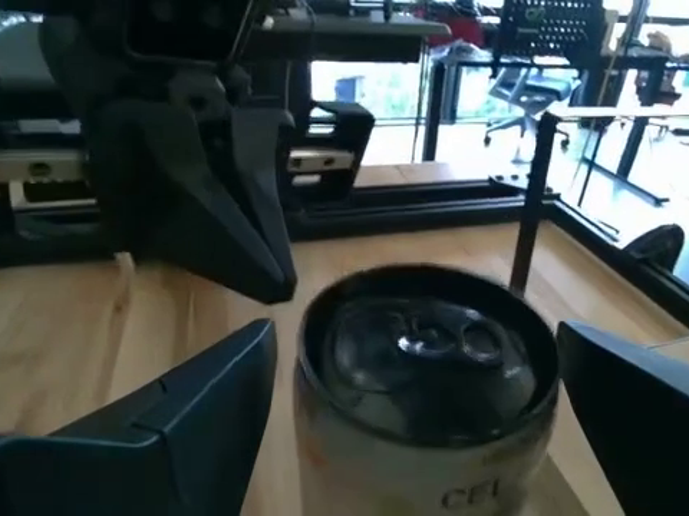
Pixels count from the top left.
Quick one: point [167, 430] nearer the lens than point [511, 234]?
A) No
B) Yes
B

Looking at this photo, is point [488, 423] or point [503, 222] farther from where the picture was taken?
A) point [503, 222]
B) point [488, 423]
A

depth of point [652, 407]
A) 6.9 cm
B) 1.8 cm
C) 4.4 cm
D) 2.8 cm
A

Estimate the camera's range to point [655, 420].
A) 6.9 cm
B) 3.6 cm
A

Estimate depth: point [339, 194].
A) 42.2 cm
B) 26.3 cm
B

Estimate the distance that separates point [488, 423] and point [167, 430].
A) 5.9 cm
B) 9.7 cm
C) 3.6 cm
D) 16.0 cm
A

